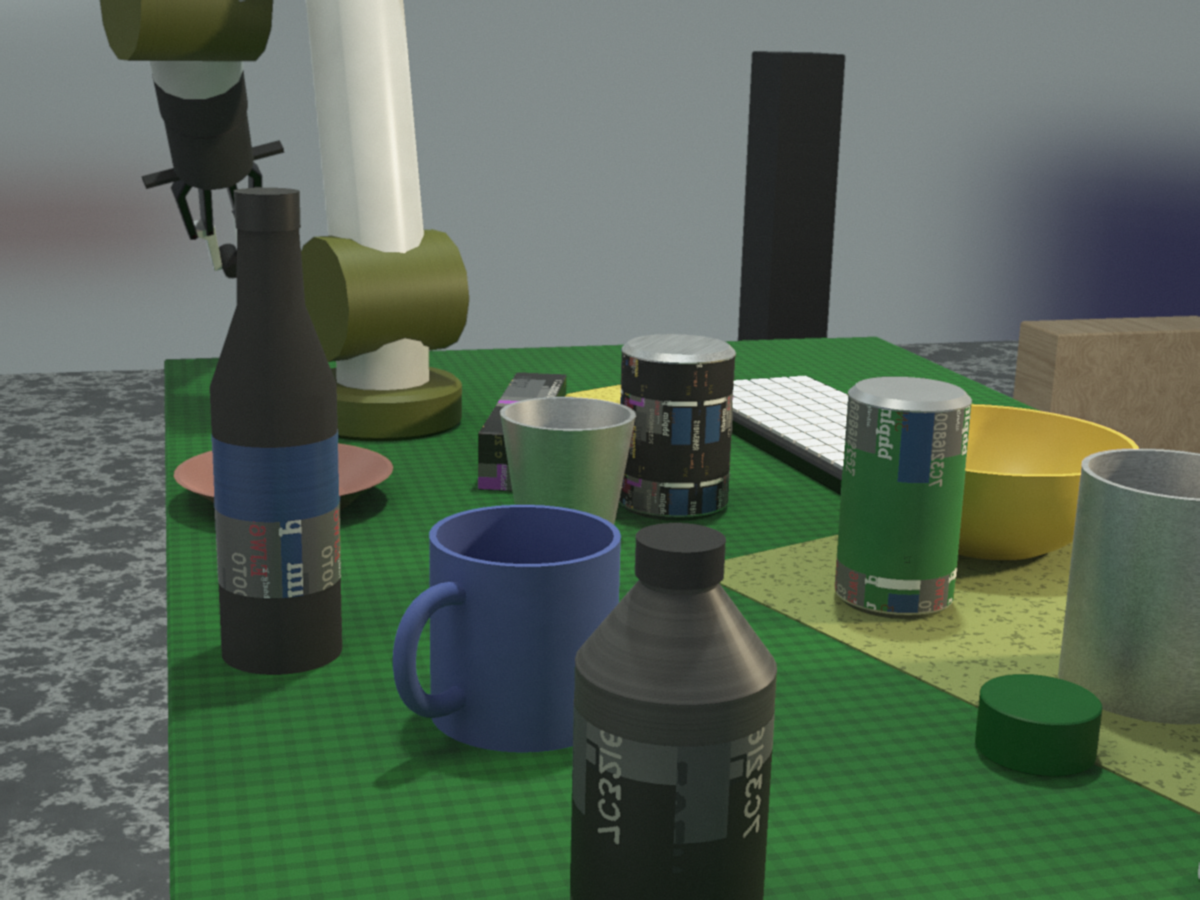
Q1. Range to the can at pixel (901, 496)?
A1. Approx. 81.5 centimeters.

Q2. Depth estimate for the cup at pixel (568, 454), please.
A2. Approx. 91.2 centimeters.

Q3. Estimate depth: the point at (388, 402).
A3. Approx. 115.4 centimeters.

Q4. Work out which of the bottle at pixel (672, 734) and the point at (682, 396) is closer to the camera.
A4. The bottle at pixel (672, 734).

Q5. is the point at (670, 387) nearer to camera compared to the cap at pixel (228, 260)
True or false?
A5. True.

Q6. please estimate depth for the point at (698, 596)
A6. Approx. 50.3 centimeters.

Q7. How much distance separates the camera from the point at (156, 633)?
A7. Approx. 295.9 centimeters.

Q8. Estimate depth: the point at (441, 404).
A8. Approx. 117.9 centimeters.

